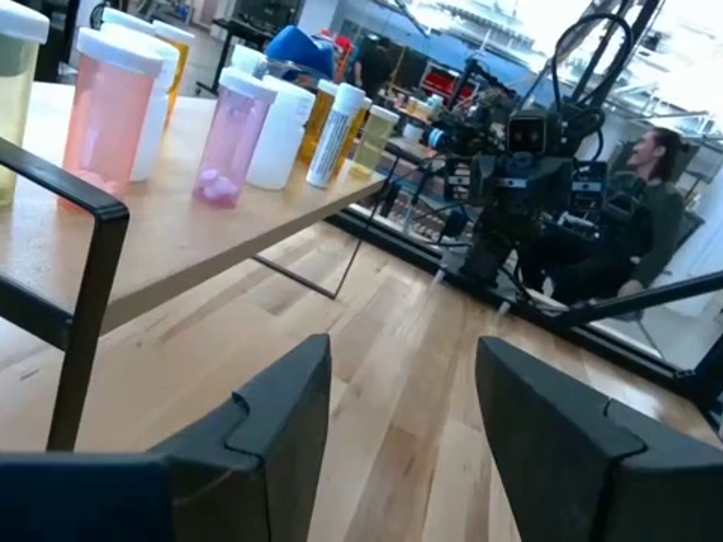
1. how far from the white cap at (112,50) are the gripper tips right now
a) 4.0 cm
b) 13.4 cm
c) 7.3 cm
b
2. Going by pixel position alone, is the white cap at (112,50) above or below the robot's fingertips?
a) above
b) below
a
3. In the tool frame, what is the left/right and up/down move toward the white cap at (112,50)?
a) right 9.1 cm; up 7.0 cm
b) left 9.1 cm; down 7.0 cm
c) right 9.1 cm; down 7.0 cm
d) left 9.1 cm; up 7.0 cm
d
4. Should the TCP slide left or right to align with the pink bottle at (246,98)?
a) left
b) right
a
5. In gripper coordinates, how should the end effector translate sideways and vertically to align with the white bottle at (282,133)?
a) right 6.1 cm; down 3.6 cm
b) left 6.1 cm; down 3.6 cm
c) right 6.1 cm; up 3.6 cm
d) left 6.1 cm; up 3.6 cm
d
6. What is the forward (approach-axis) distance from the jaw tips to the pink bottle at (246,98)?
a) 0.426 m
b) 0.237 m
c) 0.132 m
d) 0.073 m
c
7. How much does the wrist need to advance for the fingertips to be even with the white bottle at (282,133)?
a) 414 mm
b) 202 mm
b
